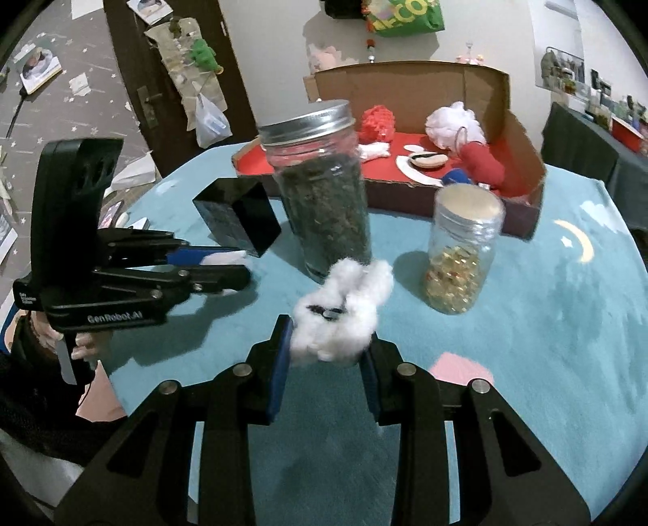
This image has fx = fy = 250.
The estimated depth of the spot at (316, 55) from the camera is 101 cm.
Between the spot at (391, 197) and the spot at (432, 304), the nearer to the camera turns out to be the spot at (432, 304).
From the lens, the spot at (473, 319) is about 14 cm away.
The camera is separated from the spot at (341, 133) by 12 cm.
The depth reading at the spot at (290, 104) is 137 cm.
